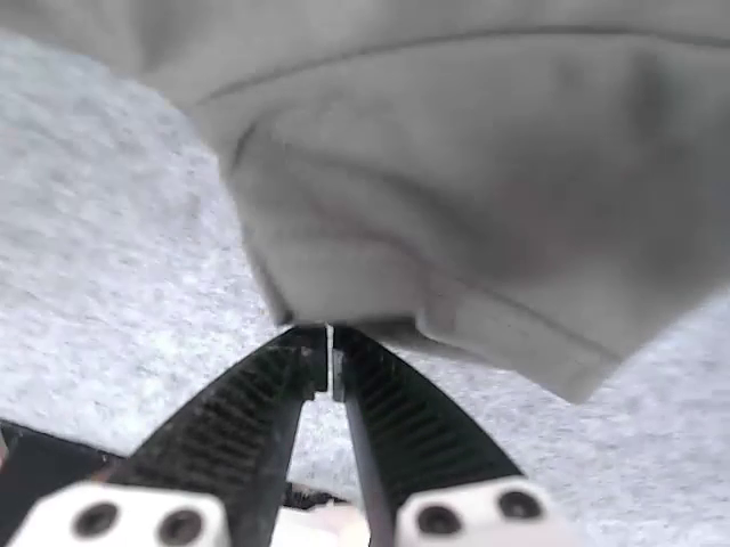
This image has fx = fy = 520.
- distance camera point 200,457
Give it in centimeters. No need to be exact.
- Approximately 9 centimeters
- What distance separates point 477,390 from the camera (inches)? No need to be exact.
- Approximately 7 inches
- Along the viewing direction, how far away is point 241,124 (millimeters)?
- Approximately 115 millimeters
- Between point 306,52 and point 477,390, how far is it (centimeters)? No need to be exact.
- Approximately 13 centimeters
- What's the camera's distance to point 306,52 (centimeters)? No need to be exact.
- Approximately 10 centimeters
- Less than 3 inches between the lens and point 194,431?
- No
